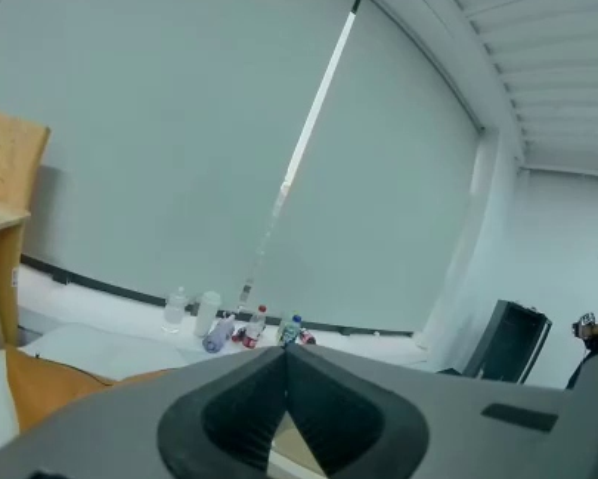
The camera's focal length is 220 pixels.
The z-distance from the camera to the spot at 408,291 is 1.62 m.
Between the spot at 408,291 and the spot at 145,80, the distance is 2.00 m.
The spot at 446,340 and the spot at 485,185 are 1.46 m apart.
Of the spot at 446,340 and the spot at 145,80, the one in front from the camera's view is the spot at 145,80.
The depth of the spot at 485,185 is 1.69 m.
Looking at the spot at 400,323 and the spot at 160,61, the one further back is the spot at 400,323.
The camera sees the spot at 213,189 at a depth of 0.86 m.
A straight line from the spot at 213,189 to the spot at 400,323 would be 1.67 m long.
